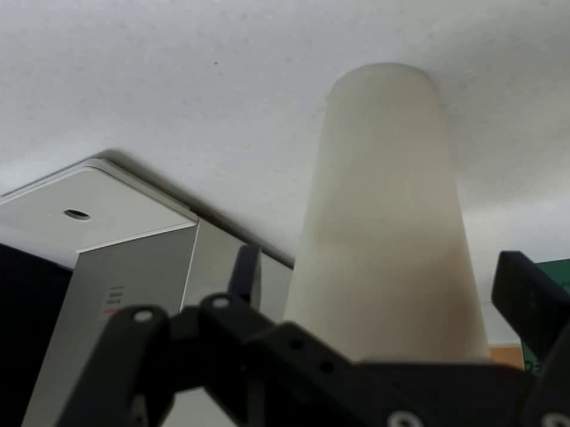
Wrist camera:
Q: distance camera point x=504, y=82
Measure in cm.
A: 21.6 centimeters
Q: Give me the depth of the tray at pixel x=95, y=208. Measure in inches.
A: 14.3 inches
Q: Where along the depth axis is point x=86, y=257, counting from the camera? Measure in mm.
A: 458 millimeters
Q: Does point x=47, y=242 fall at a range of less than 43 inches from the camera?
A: Yep
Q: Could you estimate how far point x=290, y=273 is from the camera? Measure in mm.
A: 461 millimeters
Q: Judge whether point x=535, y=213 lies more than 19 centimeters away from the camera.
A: Yep
